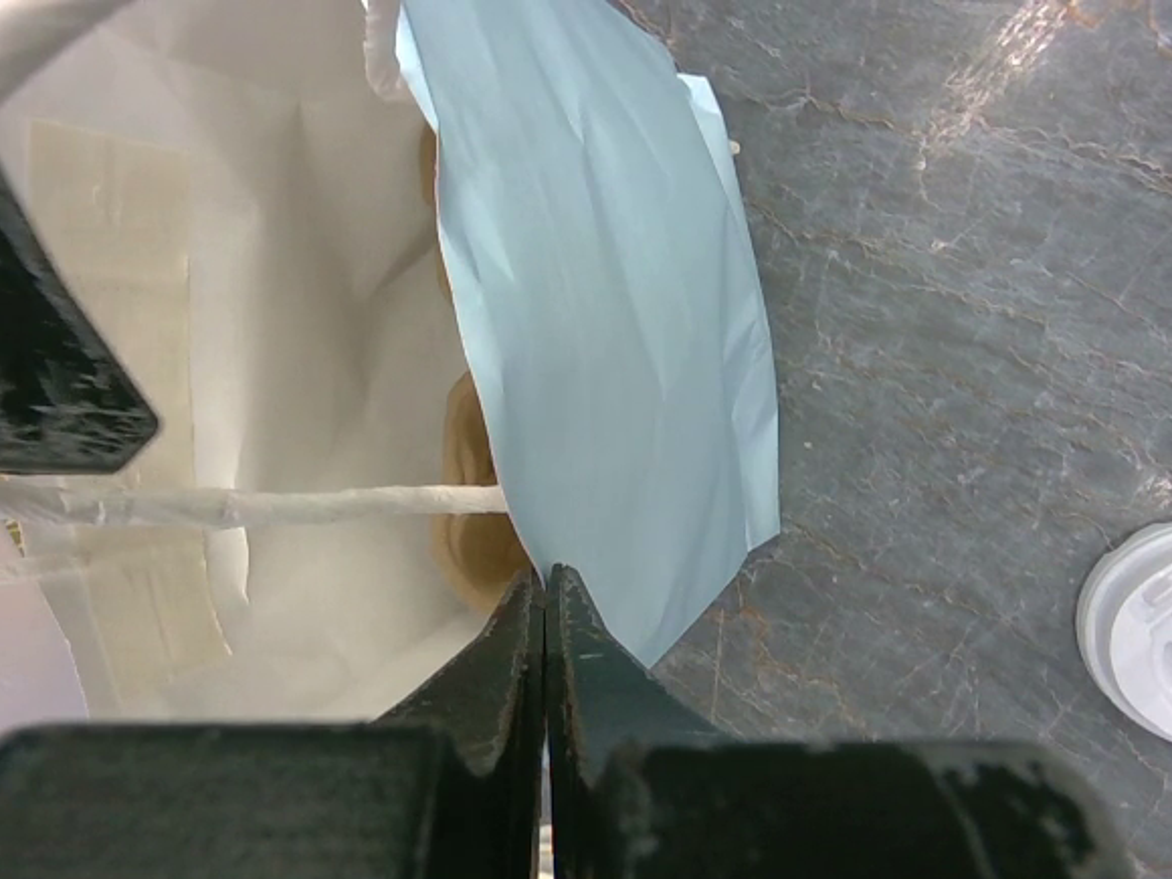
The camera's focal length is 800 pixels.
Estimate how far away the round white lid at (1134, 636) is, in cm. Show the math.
Physical size ≈ 6.9 cm
Opposite edges: (1134, 536), (1134, 720)
Size in pixels = 720 - 536 = 184 px
Depth = focal length · physical size / size in pixels = 800 · 6.9 / 184 = 30.0 cm
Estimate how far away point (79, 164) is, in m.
0.20
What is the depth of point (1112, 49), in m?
0.28
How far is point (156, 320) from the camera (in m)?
0.23
